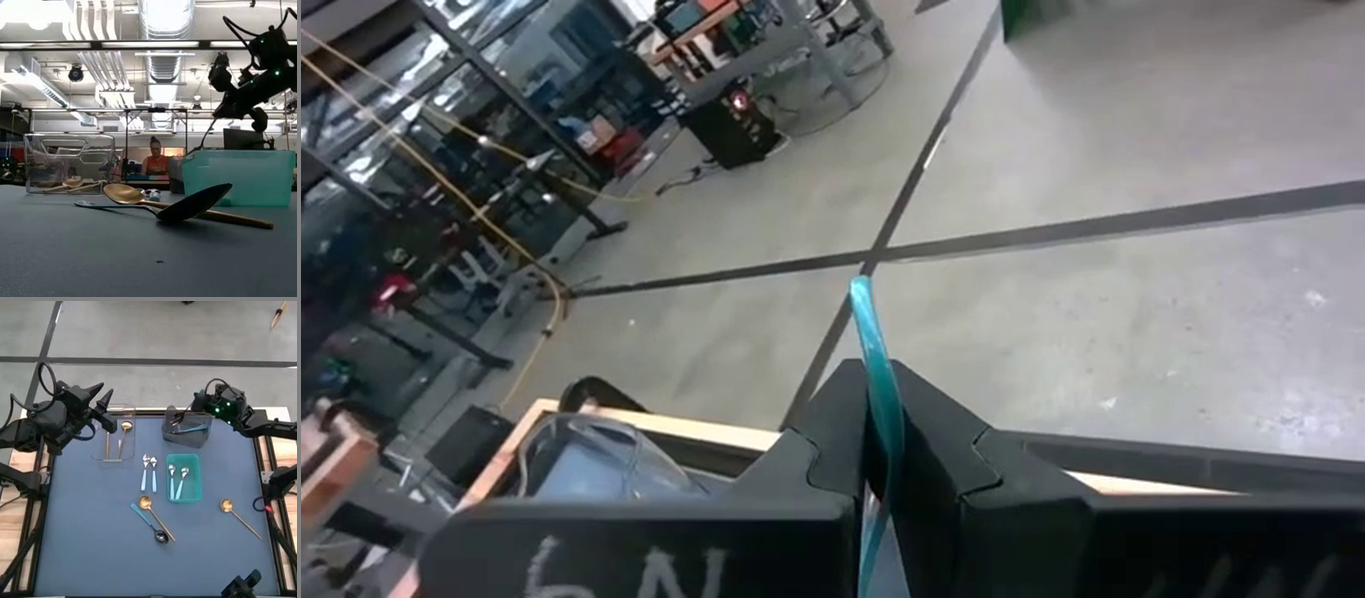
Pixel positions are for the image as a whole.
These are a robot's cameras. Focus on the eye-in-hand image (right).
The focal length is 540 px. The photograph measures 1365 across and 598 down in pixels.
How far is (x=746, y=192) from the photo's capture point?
326.8 cm

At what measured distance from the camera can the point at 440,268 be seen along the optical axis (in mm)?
3432

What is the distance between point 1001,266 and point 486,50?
5.03 m

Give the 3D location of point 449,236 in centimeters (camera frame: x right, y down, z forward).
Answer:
(-244.1, -36.9, 344.3)

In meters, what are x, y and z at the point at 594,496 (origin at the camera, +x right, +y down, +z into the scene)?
(-0.221, 0.189, 0.505)

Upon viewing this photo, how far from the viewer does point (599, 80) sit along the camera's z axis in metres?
5.31

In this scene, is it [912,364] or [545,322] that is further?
[545,322]

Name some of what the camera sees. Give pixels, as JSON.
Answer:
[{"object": "teal-handled spoon", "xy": [871, 375]}]

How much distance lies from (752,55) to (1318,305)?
115.54 inches

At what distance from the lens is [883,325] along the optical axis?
1752 mm

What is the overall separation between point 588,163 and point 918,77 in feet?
12.26

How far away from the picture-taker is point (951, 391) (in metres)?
1.41

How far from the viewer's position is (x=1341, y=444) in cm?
87.8

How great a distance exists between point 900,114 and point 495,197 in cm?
289.4

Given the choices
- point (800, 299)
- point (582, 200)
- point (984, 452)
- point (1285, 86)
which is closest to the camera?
point (984, 452)

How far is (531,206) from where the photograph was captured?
4497 mm

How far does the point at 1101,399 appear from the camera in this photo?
1162mm
